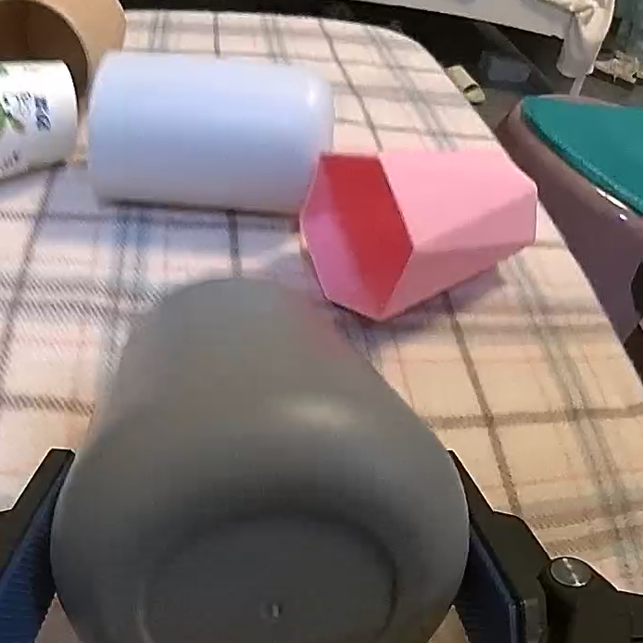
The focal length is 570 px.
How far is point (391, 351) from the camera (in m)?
0.223
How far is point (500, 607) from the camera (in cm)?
7.1
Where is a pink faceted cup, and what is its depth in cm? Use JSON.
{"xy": [416, 244], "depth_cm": 18.7}
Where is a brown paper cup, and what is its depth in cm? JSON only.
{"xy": [45, 26], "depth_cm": 28.3}
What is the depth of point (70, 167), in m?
0.287
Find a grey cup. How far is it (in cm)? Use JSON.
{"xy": [263, 512], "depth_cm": 7.5}
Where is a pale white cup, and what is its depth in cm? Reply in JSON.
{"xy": [208, 137], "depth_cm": 22.7}
